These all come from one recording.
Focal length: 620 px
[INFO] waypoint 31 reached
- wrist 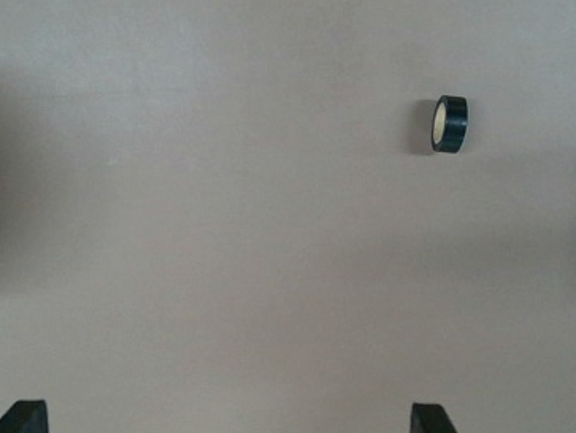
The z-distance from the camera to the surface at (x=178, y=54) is 58.9 cm.
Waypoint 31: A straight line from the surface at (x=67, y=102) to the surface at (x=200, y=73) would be 13.5 cm long.
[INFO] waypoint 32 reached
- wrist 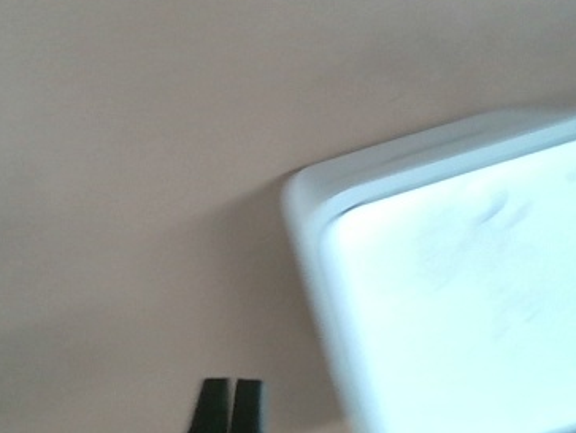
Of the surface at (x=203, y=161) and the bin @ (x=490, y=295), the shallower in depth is the bin @ (x=490, y=295).
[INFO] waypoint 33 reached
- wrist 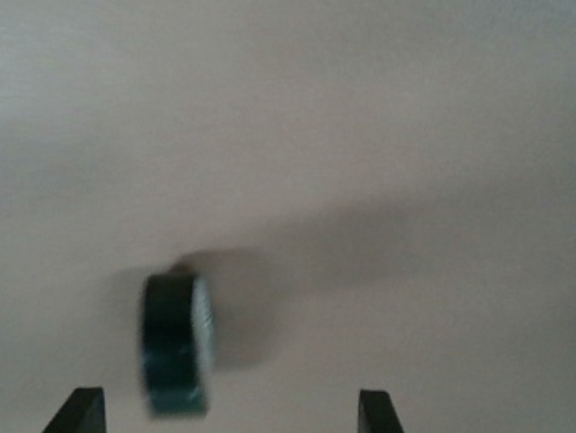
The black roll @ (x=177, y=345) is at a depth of 19.9 cm.
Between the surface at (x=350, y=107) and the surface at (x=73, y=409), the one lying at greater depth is the surface at (x=350, y=107).
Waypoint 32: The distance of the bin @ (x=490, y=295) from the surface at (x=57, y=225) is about 23.8 cm.
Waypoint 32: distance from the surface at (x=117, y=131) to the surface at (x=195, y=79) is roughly 5.2 cm
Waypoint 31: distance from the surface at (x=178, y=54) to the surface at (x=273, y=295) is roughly 25.7 cm
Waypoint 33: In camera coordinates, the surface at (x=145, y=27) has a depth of 21.5 cm.
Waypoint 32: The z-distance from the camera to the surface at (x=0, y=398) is 36.8 cm.
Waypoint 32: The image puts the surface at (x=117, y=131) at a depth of 34.4 cm.
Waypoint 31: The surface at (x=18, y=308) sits 63.4 cm from the camera.
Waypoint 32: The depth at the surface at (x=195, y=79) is 34.3 cm.
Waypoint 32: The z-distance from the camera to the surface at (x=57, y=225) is 35.0 cm.
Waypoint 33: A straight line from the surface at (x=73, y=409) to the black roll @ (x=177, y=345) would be 6.0 cm long.
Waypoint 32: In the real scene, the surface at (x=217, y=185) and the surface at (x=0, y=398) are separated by 18.7 cm, point to point.
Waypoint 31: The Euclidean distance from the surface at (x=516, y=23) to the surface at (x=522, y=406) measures 38.9 cm.
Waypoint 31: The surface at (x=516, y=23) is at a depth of 58.3 cm.
